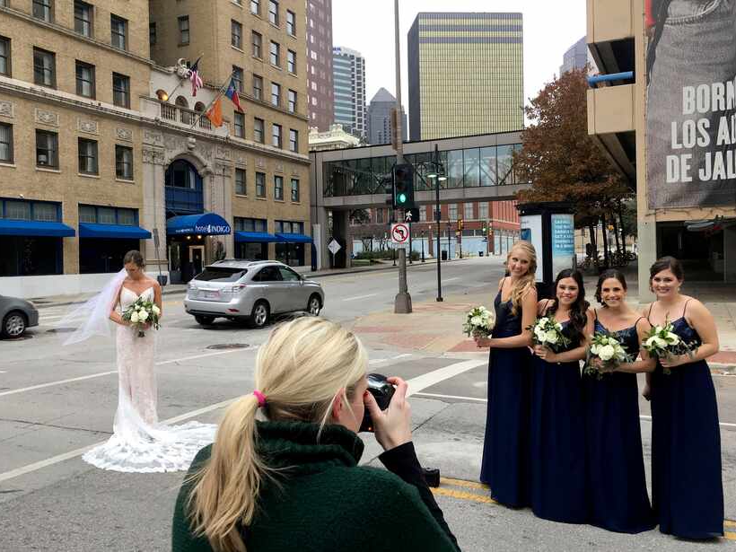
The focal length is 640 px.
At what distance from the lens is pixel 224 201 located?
41781mm

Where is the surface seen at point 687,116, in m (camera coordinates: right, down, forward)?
(9.75, -4.87, 19.50)

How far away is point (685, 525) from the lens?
4094 mm

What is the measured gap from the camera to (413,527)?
4.66 feet

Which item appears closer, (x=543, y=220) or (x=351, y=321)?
(x=543, y=220)

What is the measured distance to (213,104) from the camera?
3834cm

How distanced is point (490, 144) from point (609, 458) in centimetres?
4662

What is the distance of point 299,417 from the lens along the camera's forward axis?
5.10 ft

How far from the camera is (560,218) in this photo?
40.1 ft

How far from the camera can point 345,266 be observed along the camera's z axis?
58437 millimetres

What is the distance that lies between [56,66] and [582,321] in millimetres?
32596

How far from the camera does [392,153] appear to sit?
53.2m

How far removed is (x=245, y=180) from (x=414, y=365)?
35.7 m

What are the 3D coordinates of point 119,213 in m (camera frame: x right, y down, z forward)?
(-13.16, -3.33, 33.94)

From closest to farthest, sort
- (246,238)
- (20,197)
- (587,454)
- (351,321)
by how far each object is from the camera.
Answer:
(587,454) < (351,321) < (20,197) < (246,238)

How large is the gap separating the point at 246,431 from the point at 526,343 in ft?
11.4

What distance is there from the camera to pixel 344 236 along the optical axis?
60.1 metres

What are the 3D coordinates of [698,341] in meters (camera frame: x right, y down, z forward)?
(2.16, 0.43, 4.18)

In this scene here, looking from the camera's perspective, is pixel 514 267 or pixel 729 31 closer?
pixel 514 267

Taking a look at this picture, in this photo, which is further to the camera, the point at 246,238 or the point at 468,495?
the point at 246,238

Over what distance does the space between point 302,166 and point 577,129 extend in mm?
24911

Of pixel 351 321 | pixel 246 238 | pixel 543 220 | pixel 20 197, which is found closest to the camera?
pixel 543 220

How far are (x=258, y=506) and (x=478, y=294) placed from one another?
25.5 meters
